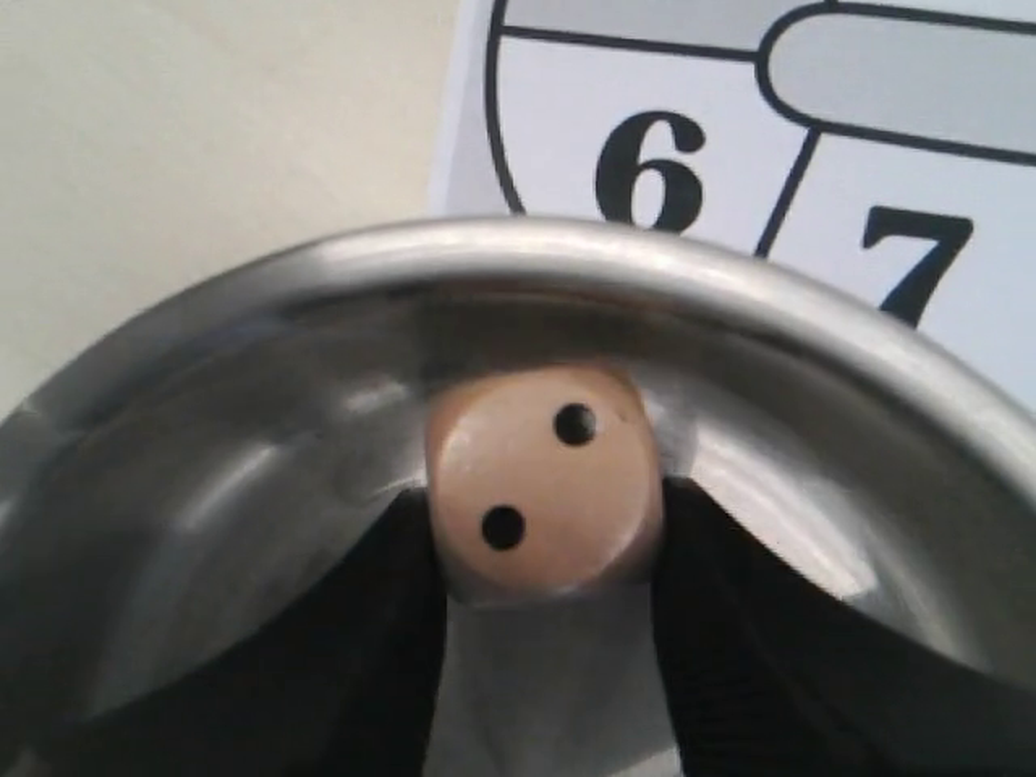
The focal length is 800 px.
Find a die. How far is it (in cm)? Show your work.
Location: (543, 483)
Endpoints: (427, 501), (660, 468)
Size in pixels = sqrt((660 - 427)^2 + (501 - 468)^2) = 235 px
Real size: about 3.1 cm
Distance = focal length * real size / size in pixels = 800 * 3.1 / 235 = 10.6 cm
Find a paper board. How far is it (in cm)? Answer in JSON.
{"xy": [680, 99], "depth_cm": 14.4}
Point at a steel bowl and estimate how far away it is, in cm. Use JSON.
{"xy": [536, 246], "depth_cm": 10.3}
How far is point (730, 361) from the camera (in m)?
0.112
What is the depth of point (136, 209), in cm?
15.2
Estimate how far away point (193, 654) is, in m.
0.136
